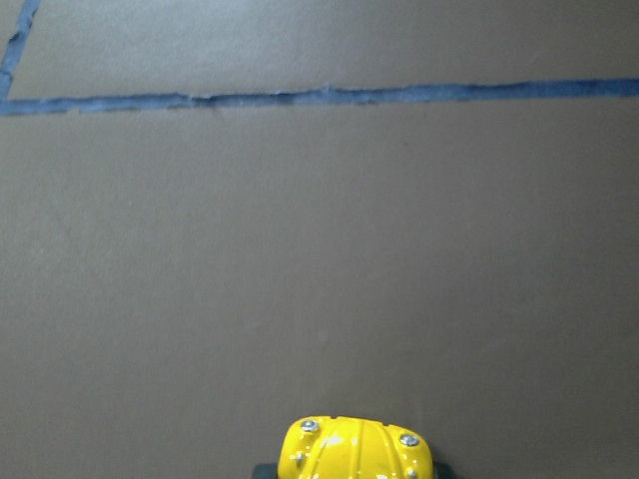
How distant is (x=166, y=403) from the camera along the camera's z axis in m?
0.17

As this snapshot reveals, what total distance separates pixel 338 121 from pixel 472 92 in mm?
62

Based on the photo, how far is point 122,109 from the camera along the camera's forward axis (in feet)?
0.74

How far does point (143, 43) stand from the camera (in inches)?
9.50

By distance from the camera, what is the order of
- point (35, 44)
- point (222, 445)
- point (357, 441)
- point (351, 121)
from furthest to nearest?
point (35, 44), point (351, 121), point (222, 445), point (357, 441)

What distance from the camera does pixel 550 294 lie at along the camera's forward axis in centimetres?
17.2

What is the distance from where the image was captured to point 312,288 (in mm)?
182

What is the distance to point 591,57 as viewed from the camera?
210 mm

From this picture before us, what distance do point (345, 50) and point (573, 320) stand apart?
0.16 metres

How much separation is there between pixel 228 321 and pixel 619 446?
14.2cm

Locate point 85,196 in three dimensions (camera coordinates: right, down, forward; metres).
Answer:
(-0.105, -0.021, 0.208)

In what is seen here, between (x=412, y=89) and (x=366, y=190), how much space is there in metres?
0.06

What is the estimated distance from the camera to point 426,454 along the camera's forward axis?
0.14m

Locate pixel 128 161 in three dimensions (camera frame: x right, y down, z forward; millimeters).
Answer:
(-88, -37, 213)

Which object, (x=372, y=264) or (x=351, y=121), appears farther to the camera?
(x=351, y=121)

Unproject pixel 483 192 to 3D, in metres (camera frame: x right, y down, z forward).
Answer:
(0.067, -0.021, 0.190)

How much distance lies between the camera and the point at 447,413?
6.32 inches

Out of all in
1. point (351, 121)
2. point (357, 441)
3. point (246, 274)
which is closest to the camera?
point (357, 441)

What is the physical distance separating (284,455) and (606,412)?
10.9 cm

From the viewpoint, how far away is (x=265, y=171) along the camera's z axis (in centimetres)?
20.4

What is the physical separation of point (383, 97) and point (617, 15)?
0.12 metres
